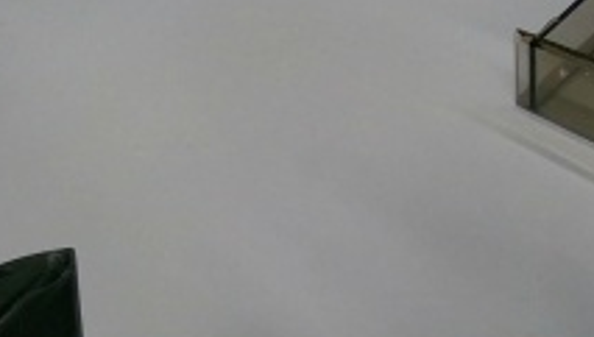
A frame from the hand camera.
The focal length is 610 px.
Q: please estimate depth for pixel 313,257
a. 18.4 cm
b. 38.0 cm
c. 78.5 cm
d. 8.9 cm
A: a. 18.4 cm
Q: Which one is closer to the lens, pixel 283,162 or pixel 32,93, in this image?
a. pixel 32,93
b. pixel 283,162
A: b. pixel 283,162
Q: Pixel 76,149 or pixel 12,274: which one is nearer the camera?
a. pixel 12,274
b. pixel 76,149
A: a. pixel 12,274
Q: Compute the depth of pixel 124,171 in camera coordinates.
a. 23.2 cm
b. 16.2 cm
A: a. 23.2 cm
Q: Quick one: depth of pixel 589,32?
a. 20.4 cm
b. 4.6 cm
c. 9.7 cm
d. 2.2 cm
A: a. 20.4 cm
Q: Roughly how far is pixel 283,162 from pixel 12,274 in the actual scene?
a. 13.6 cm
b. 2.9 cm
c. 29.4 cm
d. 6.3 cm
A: a. 13.6 cm
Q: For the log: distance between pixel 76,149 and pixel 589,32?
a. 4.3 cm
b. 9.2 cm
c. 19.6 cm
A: c. 19.6 cm
